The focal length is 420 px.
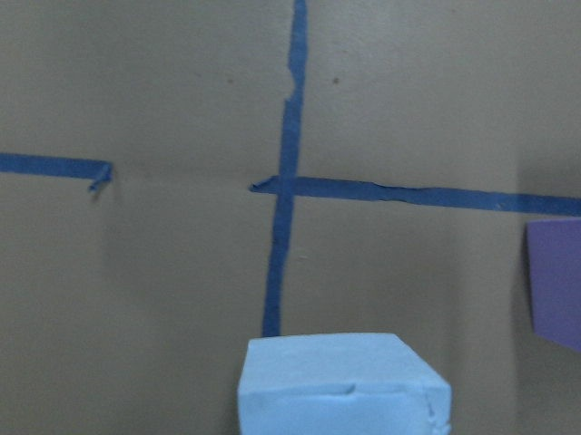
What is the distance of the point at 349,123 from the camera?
0.720ft

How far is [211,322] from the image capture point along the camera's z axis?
8.36 inches

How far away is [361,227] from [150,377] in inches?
5.15

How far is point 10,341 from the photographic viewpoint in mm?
208

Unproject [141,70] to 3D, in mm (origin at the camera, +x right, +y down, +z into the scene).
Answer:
(-77, -75, 215)

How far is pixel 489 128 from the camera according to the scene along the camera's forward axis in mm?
223

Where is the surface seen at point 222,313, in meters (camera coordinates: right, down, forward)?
(-0.035, 0.049, 0.213)

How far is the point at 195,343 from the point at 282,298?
1.93 inches

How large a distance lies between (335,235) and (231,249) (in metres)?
0.054

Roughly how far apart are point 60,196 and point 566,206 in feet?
0.863

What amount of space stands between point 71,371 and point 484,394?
0.690 ft

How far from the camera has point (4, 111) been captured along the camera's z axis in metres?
0.213

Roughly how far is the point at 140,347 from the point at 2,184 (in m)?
0.108

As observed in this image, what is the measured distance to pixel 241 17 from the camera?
21.9cm

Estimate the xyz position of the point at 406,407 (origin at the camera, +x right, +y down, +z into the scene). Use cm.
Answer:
(3.5, 5.9, 13.0)

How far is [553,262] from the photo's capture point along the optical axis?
0.200 meters

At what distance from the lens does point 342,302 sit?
0.216 metres

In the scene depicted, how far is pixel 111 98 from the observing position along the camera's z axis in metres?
0.214
